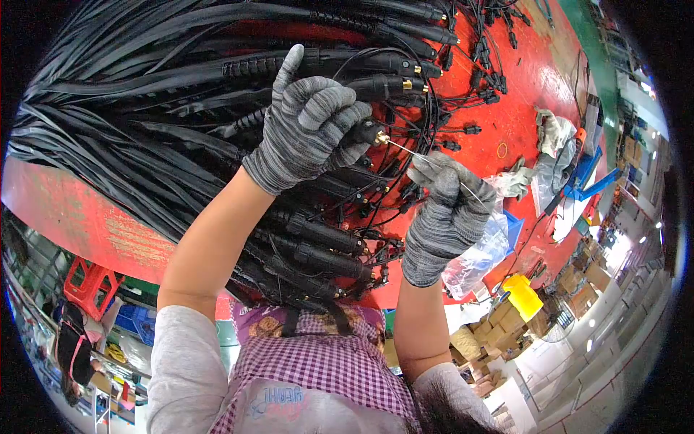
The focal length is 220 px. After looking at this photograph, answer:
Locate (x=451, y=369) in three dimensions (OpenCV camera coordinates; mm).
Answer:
(158, 211, 235)

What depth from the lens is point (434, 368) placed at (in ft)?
0.801

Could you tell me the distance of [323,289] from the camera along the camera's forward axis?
32.7 cm

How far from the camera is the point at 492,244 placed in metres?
0.408

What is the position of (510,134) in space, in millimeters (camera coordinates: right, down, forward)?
(395, -202, 376)

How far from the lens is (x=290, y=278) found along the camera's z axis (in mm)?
306

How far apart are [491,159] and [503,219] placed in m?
0.138

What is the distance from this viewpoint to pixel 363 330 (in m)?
0.426

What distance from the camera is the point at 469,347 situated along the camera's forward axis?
89.90 inches

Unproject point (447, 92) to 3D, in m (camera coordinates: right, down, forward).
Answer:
(0.183, -0.221, 0.304)

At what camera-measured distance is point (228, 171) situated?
0.257m

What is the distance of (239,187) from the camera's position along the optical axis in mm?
217

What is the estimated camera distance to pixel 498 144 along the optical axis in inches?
15.07

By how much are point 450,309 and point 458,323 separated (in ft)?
0.530
